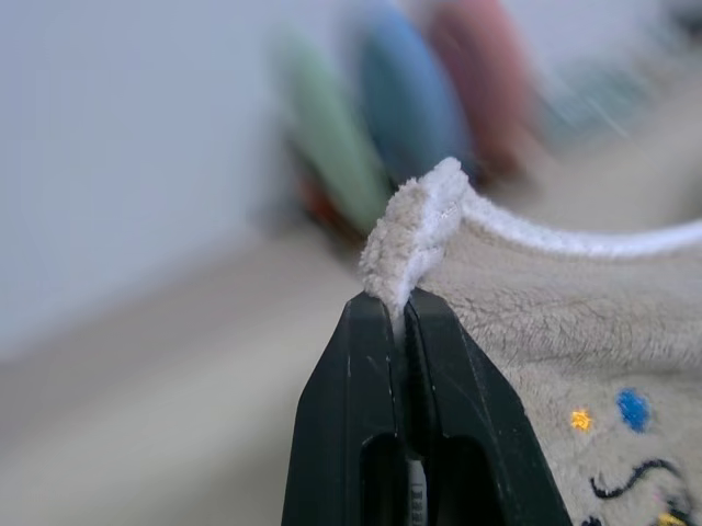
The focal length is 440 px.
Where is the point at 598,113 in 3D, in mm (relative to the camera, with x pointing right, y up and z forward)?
(274, 168, 478)

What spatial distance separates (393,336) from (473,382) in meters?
0.016

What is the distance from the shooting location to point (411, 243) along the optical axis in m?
0.091

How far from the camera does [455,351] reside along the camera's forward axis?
71 mm

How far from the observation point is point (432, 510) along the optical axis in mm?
65

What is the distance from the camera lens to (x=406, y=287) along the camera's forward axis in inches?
3.43

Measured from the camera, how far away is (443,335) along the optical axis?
2.90 inches

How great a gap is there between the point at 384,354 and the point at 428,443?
0.58 inches

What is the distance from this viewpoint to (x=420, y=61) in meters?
0.306

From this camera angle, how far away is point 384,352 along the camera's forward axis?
0.070 metres

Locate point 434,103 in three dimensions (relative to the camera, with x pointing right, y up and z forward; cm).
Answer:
(6.1, 11.8, 31.7)

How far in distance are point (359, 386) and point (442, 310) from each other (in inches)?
0.94

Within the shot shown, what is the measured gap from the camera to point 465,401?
63 millimetres

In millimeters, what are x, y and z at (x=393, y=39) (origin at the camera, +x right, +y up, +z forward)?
(30, 163, 313)

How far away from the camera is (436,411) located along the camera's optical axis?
6.2 centimetres

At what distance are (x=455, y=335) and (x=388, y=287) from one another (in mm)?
18
